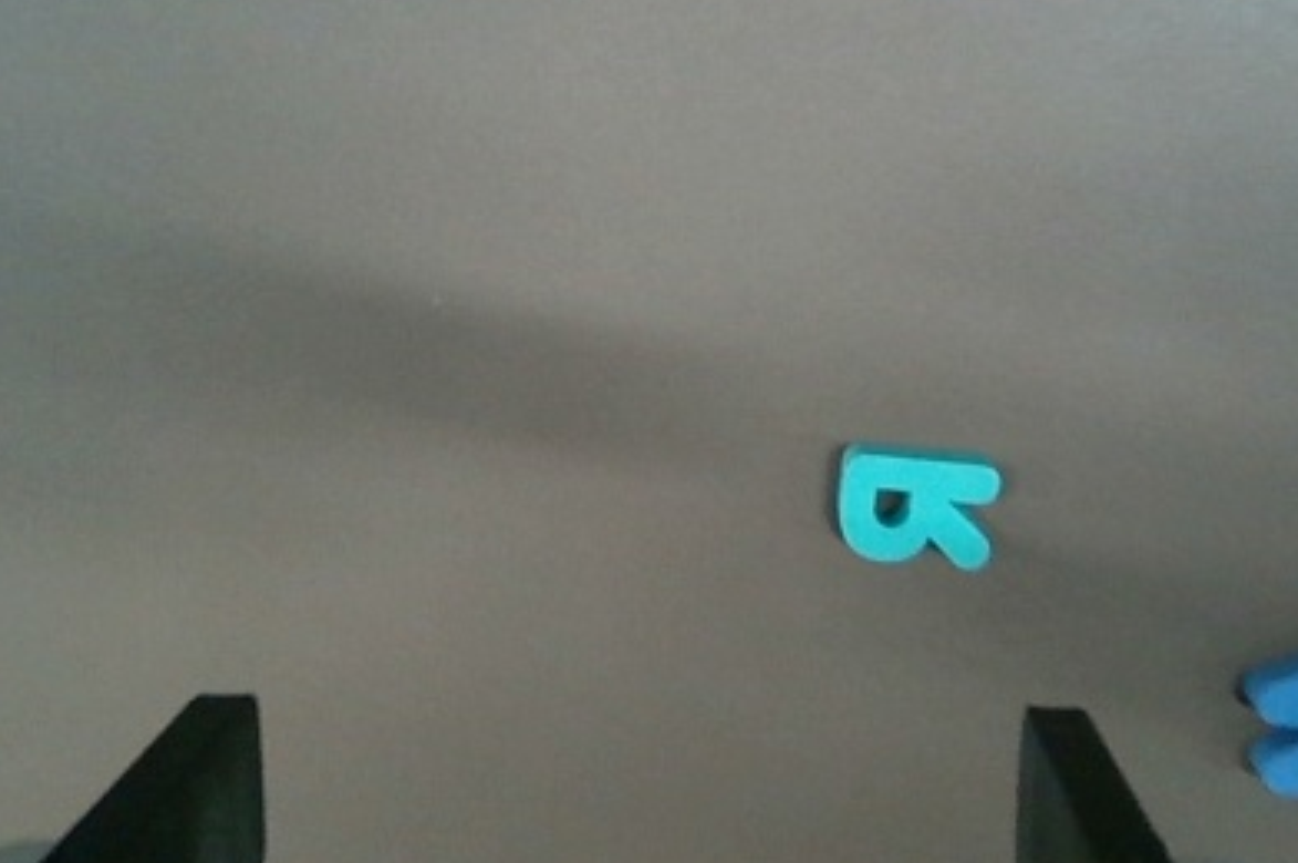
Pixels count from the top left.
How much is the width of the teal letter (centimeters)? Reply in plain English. My estimate is 3.0 cm.
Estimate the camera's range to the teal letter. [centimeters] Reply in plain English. I'd say 28.1 cm.
